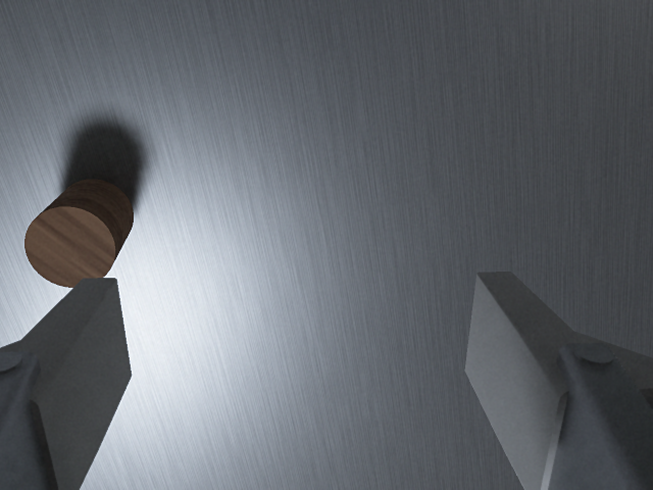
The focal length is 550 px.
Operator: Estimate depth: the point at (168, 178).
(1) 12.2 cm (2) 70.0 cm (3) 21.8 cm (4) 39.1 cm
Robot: (3) 21.8 cm
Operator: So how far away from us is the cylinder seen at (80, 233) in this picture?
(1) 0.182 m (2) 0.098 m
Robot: (1) 0.182 m
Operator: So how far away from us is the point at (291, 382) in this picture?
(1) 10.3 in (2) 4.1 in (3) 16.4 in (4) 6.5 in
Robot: (1) 10.3 in
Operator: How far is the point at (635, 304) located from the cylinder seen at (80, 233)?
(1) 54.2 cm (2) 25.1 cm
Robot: (2) 25.1 cm
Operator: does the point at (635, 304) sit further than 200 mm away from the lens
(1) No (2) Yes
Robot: (2) Yes
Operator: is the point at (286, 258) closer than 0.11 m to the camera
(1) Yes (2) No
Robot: (2) No
